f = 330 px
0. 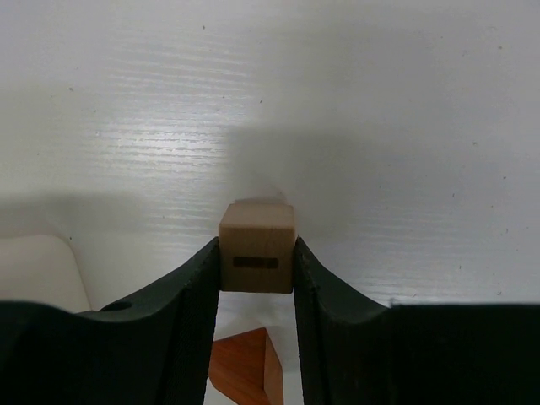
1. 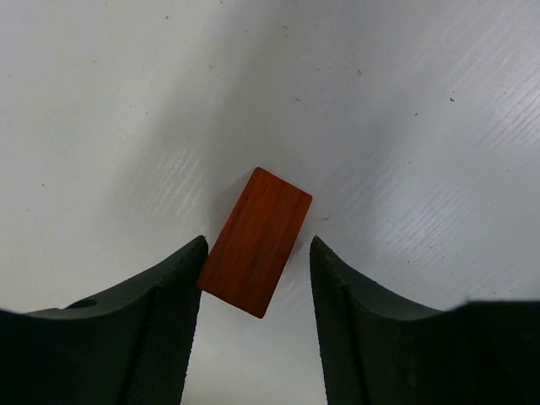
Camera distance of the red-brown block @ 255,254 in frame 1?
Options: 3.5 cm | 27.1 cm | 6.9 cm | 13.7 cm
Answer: 13.7 cm
